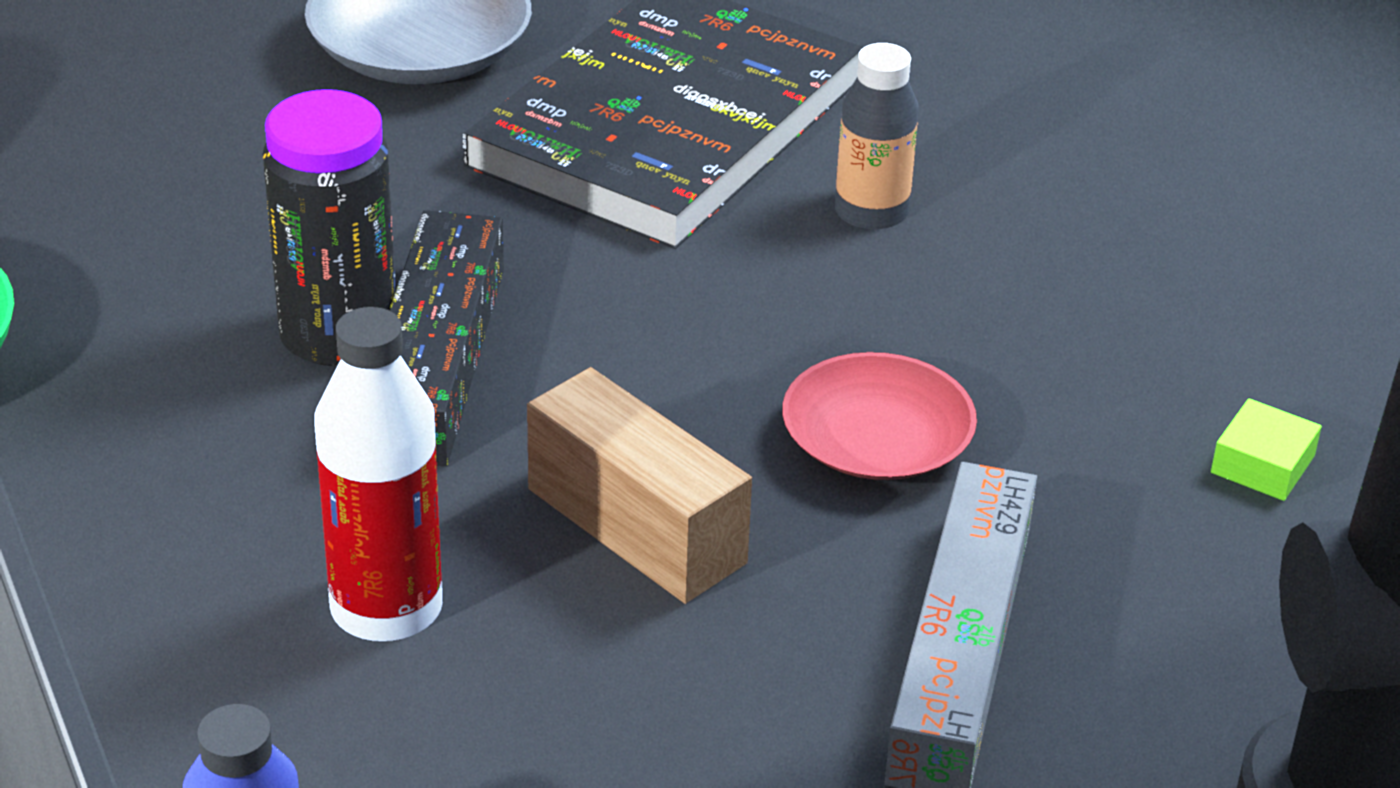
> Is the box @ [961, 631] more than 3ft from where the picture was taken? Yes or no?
yes
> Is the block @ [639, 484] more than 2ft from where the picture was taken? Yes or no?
yes
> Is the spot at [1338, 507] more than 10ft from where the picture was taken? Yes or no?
no
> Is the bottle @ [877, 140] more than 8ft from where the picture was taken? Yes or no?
no
